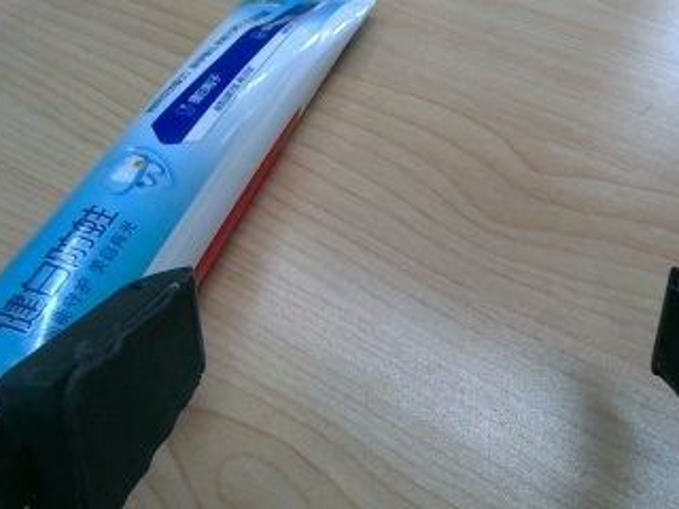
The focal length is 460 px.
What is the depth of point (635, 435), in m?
0.11
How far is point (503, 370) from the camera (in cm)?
11.7
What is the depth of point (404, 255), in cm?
13.7
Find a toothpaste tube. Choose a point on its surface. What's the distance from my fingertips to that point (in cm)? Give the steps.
Where the fingertips would meet: at (421, 280), depth ≈ 11.2 cm
Toothpaste tube: at (143, 221), depth ≈ 10.9 cm
Ahead = object depth - fingertip depth = 10.9 - 11.2 = -0.3 cm
Right of the fingertips ≈ -6.6 cm
Down from the fingertips ≈ -1.4 cm
Total distance = √(ahead² + right² + down²) = √((-0.3)² + (-6.6)² + (-1.4)²) = 6.8 cm
